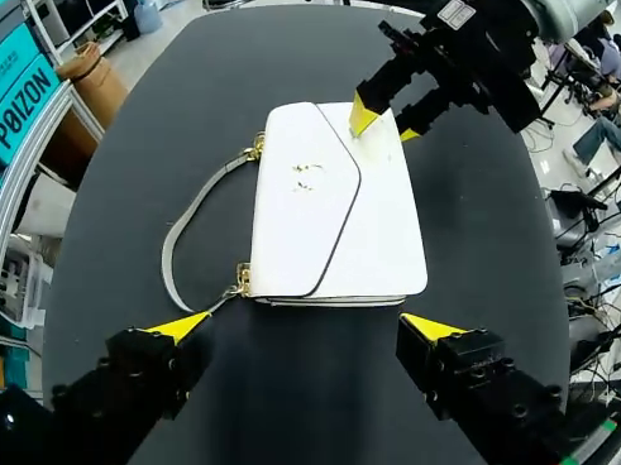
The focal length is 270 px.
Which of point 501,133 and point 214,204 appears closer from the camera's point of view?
point 214,204

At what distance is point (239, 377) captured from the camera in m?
0.207

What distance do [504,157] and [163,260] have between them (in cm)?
45.1

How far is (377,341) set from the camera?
0.218 metres

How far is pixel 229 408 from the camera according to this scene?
0.195m

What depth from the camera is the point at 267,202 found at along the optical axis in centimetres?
21.5

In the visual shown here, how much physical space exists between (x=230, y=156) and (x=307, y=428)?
0.979ft

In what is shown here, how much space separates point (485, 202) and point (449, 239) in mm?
78

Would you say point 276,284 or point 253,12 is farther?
point 253,12

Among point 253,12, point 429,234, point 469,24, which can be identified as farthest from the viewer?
point 253,12

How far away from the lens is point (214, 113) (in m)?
0.328

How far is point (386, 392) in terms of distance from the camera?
0.200m

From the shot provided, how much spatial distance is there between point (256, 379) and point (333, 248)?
0.135m

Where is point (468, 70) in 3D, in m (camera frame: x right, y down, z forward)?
(0.105, -0.106, 0.129)

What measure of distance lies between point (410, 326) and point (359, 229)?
10.9 centimetres

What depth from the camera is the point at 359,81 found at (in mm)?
349

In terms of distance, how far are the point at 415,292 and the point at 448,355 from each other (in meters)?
0.112

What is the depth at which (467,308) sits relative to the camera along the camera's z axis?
0.739ft

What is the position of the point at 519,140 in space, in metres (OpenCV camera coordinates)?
(0.334, -0.143, 0.312)

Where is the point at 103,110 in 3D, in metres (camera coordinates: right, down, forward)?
(-0.760, -0.443, 0.684)

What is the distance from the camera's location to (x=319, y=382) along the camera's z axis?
20.6cm

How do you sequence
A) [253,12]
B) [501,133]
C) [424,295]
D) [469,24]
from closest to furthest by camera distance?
1. [469,24]
2. [424,295]
3. [501,133]
4. [253,12]

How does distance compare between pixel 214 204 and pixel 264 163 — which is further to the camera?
pixel 214 204
